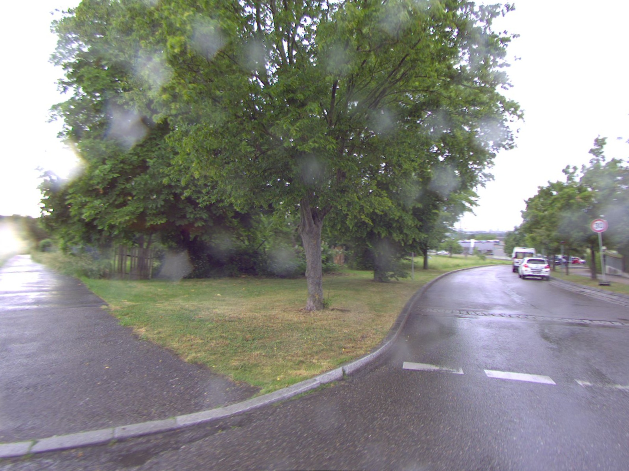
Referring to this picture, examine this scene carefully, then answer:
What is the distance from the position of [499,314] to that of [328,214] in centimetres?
556

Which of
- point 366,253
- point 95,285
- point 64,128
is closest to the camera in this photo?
point 95,285

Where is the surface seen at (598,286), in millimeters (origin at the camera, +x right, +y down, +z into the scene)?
(11536, 1984, 15394)

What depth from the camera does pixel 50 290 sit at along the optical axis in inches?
324

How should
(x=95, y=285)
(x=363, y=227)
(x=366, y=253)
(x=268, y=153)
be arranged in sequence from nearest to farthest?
1. (x=268, y=153)
2. (x=95, y=285)
3. (x=363, y=227)
4. (x=366, y=253)

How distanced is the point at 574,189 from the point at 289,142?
68.0ft

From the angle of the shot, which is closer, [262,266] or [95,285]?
[95,285]

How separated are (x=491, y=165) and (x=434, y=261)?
54.4ft

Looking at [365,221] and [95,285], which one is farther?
[365,221]

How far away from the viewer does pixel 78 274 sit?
37.0 feet

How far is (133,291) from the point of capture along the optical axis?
884cm

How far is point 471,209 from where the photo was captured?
27.9 metres

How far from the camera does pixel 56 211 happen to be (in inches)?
549

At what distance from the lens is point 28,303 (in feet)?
22.2

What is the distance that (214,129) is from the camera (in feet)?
16.8

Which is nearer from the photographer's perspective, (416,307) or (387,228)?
(416,307)

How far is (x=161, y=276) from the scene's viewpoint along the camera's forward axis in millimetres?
12792

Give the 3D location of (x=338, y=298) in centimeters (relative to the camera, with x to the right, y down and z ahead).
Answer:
(58, 144, 919)

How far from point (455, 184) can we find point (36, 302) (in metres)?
13.9

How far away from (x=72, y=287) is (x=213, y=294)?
10.2ft

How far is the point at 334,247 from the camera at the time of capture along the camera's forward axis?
73.1 feet

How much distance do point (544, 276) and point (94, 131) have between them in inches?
1050

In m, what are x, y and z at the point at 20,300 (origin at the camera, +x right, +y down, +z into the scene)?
(-5.27, 1.12, 7.08)
